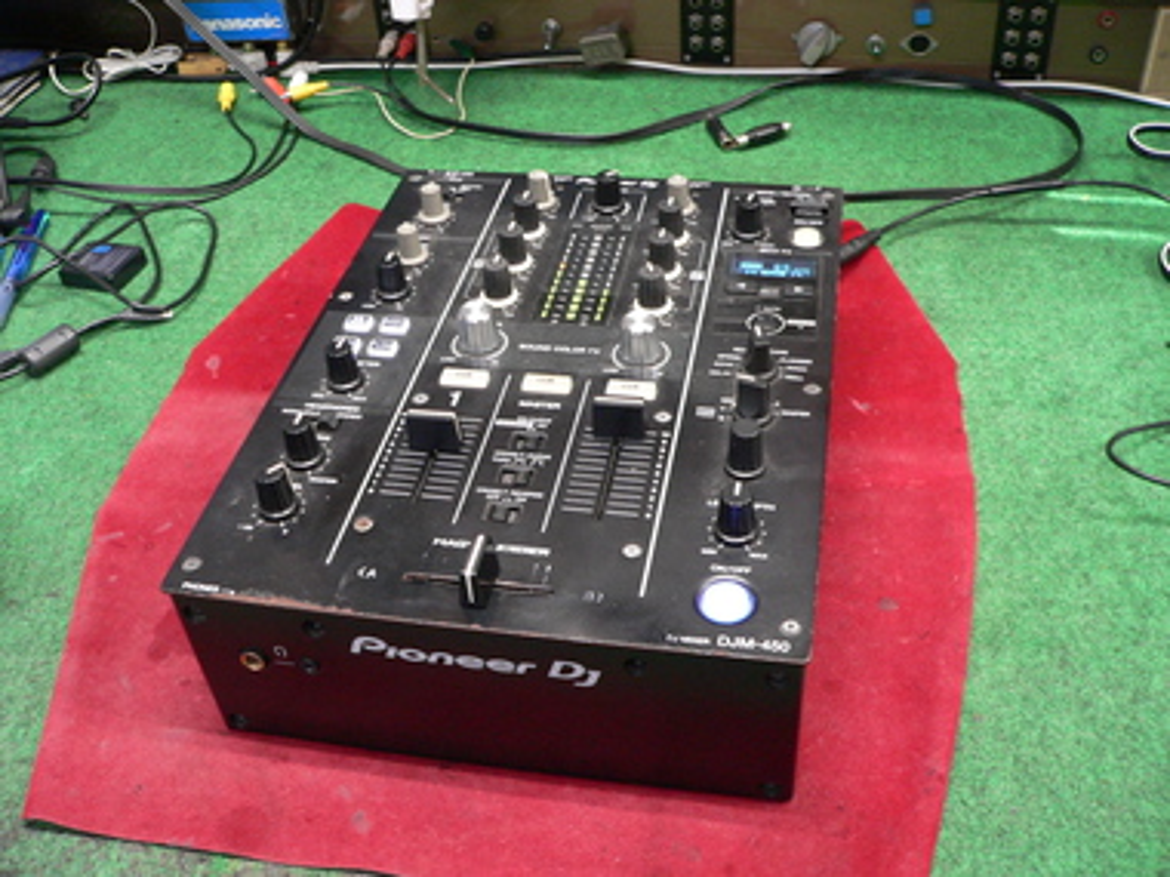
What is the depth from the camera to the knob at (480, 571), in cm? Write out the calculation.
Opposite edges: (490, 537), (466, 608)
Physical size across the line of sight ≈ 2.6 cm
Apparent size = sqrt((490 - 466)^2 + (608 - 537)^2) = 75 px
Focal length ≈ 1220 px
Depth = focal length * physical size / apparent size = 1220 * 2.6 / 75 = 42.3 cm
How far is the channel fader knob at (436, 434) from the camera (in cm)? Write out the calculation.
Opposite edges: (404, 429), (460, 429)
Physical size across the line of sight ≈ 2.2 cm
Apparent size = 460 - 404 = 56 px
Depth = focal length * physical size / apparent size = 1220 * 2.2 / 56 = 47.9 cm
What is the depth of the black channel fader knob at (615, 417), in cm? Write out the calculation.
Opposite edges: (591, 417), (645, 417)
Physical size across the line of sight ≈ 2.1 cm
Apparent size = 645 - 591 = 54 px
Depth = focal length * physical size / apparent size = 1220 * 2.1 / 54 = 47.4 cm
